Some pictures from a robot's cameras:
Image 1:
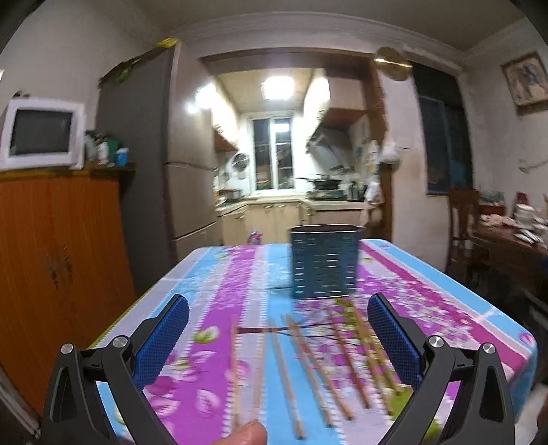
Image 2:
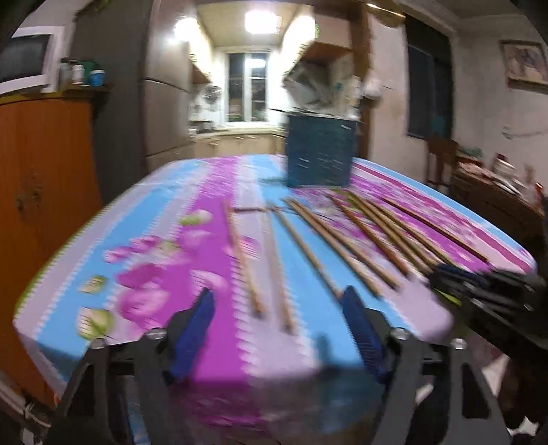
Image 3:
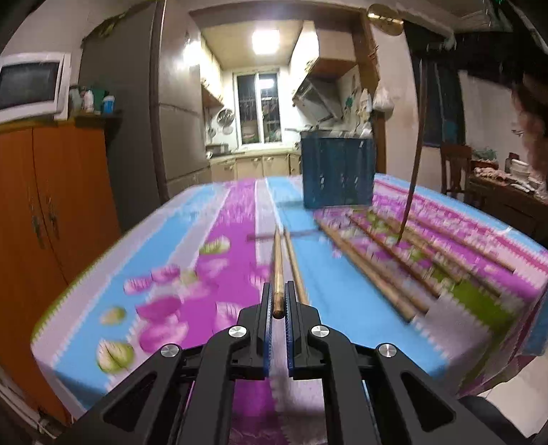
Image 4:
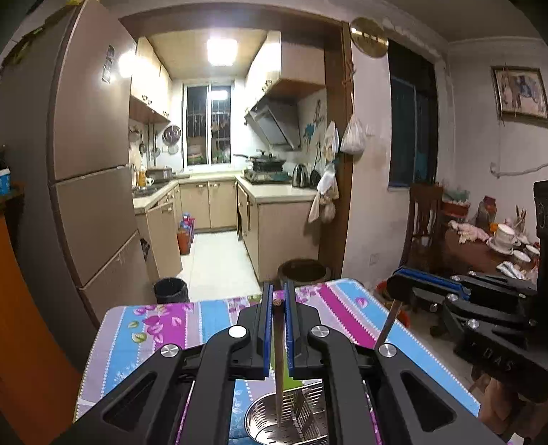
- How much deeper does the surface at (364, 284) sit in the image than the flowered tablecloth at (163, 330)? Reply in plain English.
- That's about 127.9 cm.
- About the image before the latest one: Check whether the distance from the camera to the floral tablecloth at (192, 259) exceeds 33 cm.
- no
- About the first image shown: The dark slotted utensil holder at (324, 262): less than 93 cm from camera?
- yes
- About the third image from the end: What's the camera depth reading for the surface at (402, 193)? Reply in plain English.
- Depth: 42.6 cm.
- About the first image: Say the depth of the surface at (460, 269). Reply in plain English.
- 138.4 cm or so.
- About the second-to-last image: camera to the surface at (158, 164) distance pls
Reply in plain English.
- Maybe 83.0 cm.
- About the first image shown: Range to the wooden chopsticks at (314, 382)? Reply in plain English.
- That's 21.4 cm.
